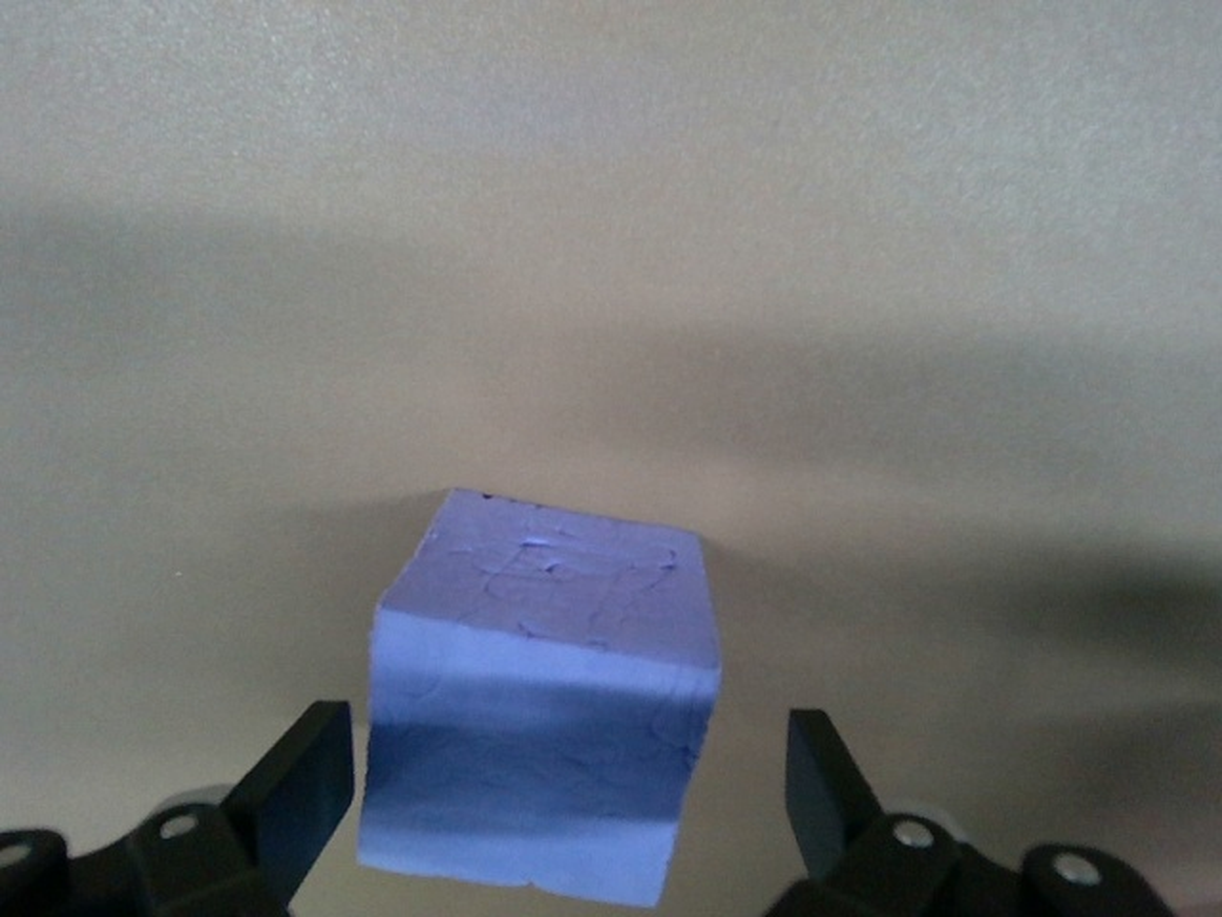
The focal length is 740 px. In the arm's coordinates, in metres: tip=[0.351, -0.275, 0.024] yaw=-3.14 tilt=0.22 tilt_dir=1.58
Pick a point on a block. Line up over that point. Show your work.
Block: pixel (545, 658)
Where the gripper would land: (570, 746)
Offset right in the image ≈ -0.001 m
Offset up in the image ≈ 0.038 m
Image right, in the arm's axes = (cos(yaw), sin(yaw)) = (cos(-3.14), sin(-3.14)) = (-1.000, -0.002)
Image up, in the arm's axes = (-sin(yaw), cos(yaw)) = (0.002, -1.000)
Move = offset right · image right + offset up · image up = -0.001 · (-1.000, -0.002) + 0.038 · (0.002, -1.000) = (0.001, -0.038) m
Goal = tip + move = (0.351, -0.275) + (0.001, -0.038) = (0.352, -0.313) m
Length of the move = √(0.001² + (-0.038)²) = 0.038 m
Lined up already (within 0.02 m)? 0.038 ≥ 0.02, so no
